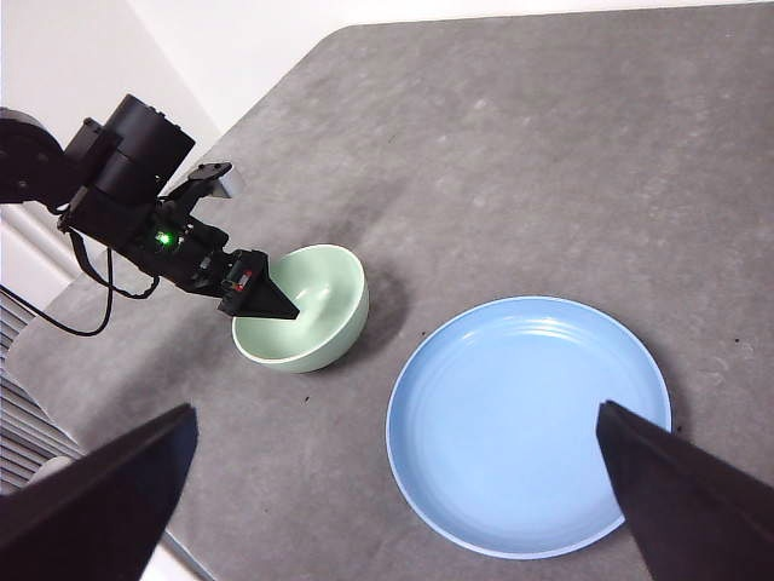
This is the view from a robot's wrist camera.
Input: What do the fingertips have to move, sideways, up/down and forward/back, to reach the blue plate at pixel (496, 459)? Answer in a sentence.
Output: Relative to the gripper's fingertips, the blue plate at pixel (496, 459) is positioned 2.8 inches right, 7.2 inches down and 8.5 inches forward.
Input: What's the distance from my viewpoint to the green bowl at pixel (321, 277)? Answer in a sentence.
Output: The distance between the lens and the green bowl at pixel (321, 277) is 22.1 inches.
Input: How far to the side of the end effector does the green bowl at pixel (321, 277) lie? Answer in a sentence.
Output: Taken left-right from the claw, the green bowl at pixel (321, 277) is located 3.1 inches left.
